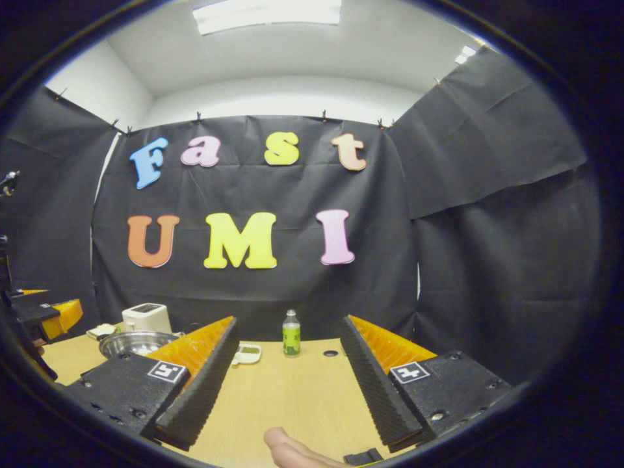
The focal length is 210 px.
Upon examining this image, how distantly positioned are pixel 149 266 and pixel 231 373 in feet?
2.382

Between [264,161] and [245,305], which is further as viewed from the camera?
[264,161]

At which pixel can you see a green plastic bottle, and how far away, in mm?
[290,333], 625 mm

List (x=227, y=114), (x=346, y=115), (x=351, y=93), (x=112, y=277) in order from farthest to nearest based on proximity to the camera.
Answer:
(x=351, y=93), (x=346, y=115), (x=227, y=114), (x=112, y=277)

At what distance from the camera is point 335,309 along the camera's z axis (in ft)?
3.149

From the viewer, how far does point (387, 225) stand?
1.073 m

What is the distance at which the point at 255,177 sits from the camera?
3.452 feet

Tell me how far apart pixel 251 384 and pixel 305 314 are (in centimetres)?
52.3

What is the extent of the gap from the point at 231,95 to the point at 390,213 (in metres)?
1.519

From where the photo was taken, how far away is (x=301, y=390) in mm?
407

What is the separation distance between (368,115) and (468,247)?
1.291 metres

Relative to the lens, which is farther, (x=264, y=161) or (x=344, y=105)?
(x=344, y=105)

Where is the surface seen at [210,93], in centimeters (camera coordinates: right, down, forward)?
(-77.5, -132.6, 118.9)

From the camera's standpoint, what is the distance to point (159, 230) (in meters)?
0.851

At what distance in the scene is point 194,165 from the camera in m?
0.957

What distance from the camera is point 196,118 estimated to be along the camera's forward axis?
1.106m

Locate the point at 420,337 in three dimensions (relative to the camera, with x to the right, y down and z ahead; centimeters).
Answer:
(60.4, 61.7, 88.6)

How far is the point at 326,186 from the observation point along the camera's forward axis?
1090 millimetres
